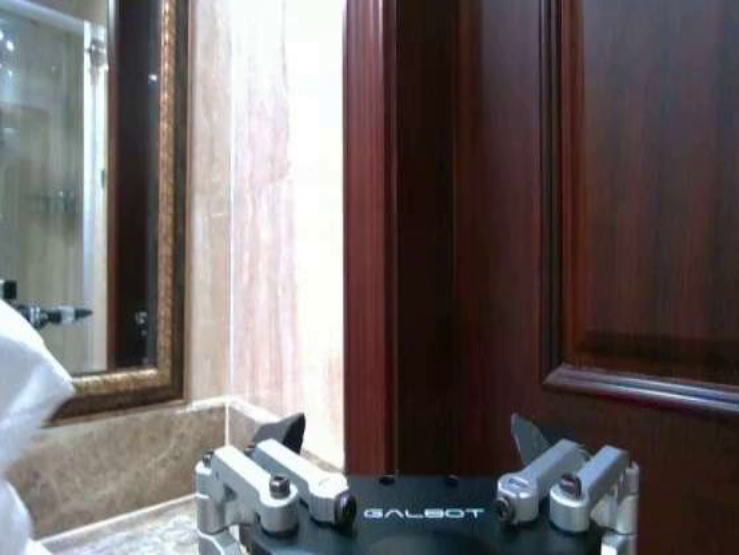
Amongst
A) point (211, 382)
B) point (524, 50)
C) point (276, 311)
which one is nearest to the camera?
point (524, 50)

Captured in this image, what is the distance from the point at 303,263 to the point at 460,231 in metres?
0.23

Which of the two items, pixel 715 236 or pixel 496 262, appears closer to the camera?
pixel 715 236

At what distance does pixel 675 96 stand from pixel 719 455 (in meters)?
0.21

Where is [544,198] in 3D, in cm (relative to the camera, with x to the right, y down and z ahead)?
(17.6, -6.0, 43.0)

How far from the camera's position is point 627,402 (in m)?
0.36

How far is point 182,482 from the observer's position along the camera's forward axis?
0.71 meters

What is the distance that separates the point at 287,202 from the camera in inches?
25.58

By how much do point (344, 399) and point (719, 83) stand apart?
15.94 inches

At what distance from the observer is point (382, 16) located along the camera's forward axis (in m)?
0.47

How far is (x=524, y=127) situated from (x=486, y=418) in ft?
0.78

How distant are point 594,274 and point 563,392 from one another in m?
0.09

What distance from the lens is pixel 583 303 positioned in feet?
1.30

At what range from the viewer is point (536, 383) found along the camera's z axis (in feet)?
1.41

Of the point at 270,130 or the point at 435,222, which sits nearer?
the point at 435,222

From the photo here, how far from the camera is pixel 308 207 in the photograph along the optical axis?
0.60 m

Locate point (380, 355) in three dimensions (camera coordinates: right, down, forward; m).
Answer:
(0.011, 0.063, 0.463)

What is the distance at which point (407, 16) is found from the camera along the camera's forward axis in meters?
0.49

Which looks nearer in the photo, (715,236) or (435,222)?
(715,236)

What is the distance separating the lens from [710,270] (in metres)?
0.32

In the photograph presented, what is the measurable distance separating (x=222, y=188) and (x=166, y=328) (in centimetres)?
21.1

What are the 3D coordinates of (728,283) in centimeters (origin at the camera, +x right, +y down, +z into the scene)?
(27.1, 0.3, 31.4)

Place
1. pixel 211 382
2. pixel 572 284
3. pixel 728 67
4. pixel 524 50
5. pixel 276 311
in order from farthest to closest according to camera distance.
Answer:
pixel 211 382
pixel 276 311
pixel 524 50
pixel 572 284
pixel 728 67
